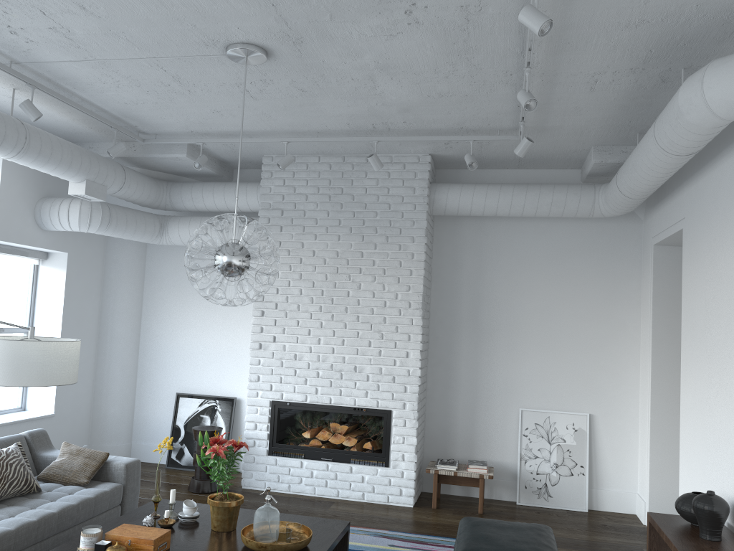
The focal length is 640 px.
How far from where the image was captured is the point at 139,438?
693cm

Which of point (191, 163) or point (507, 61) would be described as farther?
point (191, 163)

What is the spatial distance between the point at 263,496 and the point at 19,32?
13.6ft

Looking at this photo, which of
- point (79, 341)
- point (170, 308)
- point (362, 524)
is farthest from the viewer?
point (170, 308)

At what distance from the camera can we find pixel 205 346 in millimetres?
6858

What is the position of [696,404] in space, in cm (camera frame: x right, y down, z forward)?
(219, 86, 423)

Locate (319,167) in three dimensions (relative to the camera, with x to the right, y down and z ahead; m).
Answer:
(-0.46, -1.04, 6.13)

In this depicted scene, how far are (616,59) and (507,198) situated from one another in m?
2.22

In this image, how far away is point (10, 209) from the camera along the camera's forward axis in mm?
5537

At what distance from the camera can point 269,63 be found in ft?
13.2

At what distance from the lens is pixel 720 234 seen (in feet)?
12.7

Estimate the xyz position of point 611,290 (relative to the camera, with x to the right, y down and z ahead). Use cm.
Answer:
(233, 15, 606)

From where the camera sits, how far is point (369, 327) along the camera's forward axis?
19.4 feet

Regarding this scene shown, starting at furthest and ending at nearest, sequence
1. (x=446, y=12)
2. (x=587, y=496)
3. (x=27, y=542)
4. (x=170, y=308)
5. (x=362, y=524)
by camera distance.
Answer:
(x=170, y=308)
(x=587, y=496)
(x=362, y=524)
(x=27, y=542)
(x=446, y=12)

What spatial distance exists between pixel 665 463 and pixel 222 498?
3.87 m

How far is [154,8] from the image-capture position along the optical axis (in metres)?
3.37

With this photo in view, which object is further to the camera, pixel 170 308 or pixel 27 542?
pixel 170 308

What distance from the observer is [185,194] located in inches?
257

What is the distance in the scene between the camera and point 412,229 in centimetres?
590

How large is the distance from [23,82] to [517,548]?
4.51m

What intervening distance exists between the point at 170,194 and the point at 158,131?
1014mm

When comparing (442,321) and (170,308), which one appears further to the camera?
(170,308)

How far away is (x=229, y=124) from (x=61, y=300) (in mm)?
2557
